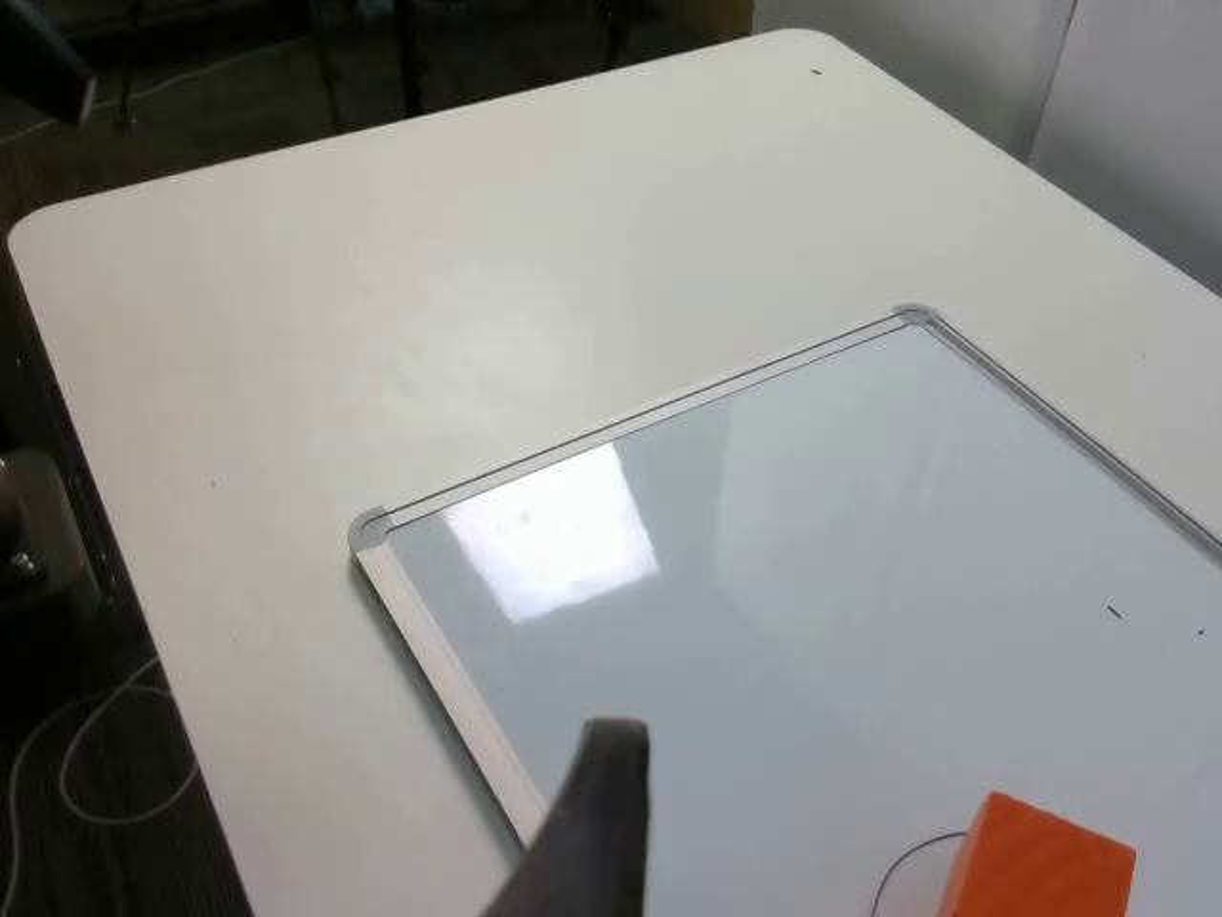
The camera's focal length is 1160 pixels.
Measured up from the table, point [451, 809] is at 0 millimeters.
